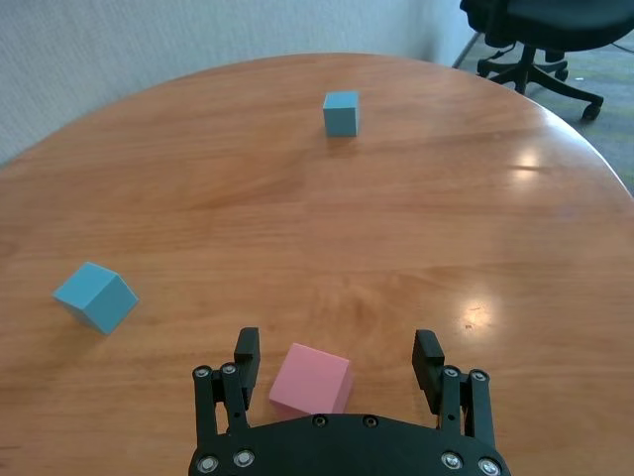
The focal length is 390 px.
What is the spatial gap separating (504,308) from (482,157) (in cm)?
15.1

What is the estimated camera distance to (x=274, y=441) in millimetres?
101

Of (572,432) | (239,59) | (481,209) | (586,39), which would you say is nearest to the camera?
(572,432)

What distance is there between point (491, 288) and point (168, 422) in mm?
200

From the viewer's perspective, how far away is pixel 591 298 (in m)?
0.221

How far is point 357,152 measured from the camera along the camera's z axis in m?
0.351

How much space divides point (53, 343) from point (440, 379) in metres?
0.240

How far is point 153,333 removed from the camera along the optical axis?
0.804 ft

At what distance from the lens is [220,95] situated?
467mm

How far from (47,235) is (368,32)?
3.369ft

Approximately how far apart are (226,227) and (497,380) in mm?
211

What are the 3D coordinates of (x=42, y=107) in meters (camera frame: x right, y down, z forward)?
(-0.312, -0.155, 0.445)

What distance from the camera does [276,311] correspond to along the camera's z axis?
0.801 ft

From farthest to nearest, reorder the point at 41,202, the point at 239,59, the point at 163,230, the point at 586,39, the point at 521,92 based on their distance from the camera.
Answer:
the point at 521,92 > the point at 586,39 > the point at 239,59 > the point at 41,202 > the point at 163,230

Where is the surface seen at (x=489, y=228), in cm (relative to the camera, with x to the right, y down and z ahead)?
(12.3, -0.9, 26.8)

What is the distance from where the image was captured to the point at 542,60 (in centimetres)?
171.2

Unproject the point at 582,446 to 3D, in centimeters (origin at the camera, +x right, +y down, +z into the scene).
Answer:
(12.1, 9.1, 17.2)

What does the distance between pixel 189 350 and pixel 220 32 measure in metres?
0.578

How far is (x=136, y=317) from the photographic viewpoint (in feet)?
0.839

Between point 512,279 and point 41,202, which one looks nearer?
point 512,279

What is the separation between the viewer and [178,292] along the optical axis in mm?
266

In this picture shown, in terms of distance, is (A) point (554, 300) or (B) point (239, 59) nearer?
(A) point (554, 300)

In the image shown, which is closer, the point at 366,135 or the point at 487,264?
the point at 487,264
